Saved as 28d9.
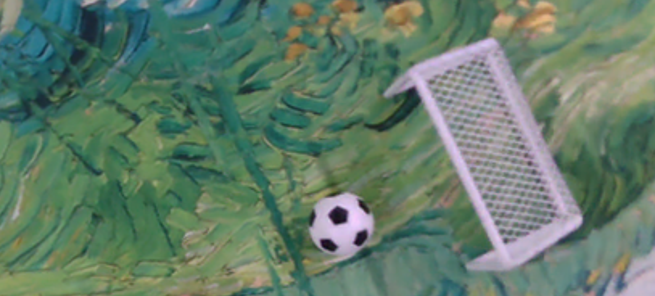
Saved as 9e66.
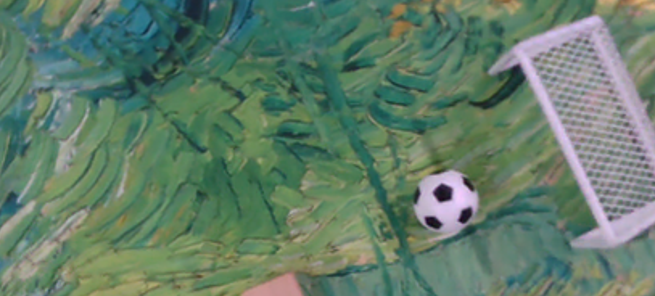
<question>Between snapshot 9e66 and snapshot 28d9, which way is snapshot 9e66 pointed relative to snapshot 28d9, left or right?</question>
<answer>left</answer>
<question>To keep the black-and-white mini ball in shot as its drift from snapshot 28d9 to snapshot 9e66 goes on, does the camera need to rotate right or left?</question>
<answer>right</answer>
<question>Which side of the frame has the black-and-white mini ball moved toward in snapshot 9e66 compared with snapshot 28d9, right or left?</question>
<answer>right</answer>
